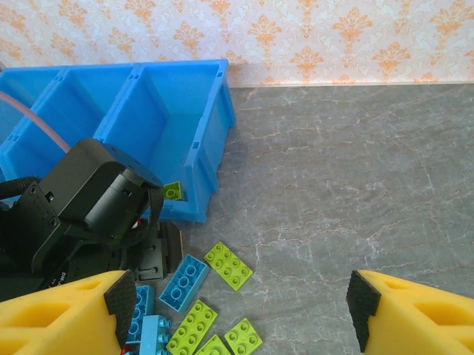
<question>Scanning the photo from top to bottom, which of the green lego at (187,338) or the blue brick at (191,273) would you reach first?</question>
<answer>the blue brick</answer>
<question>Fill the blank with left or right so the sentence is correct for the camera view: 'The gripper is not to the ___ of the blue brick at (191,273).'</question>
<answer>left</answer>
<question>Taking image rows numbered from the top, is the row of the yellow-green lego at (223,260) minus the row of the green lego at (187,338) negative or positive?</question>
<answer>negative</answer>
